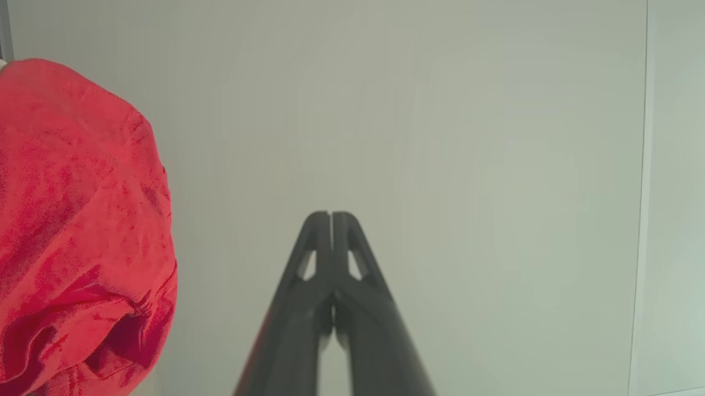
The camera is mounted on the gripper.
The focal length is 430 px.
Estimate the camera's range to pixel [454, 189].
[A] 783 mm [B] 494 mm
-> [A] 783 mm
Give the depth of pixel [358, 118] relative to the camera.
[A] 738 mm [B] 1604 mm
-> [A] 738 mm
Determine whether pixel [186, 217] is located at a distance greater than 480 mm from the camera.
[A] No [B] Yes
-> [B] Yes
Need depth of pixel [404, 50] from the camera.
[A] 713 mm [B] 425 mm [C] 1196 mm
-> [A] 713 mm
As seen in the photo, which lies farther from the camera: pixel [36, 280] or pixel [209, 213]?
[A] pixel [36, 280] [B] pixel [209, 213]
-> [B] pixel [209, 213]
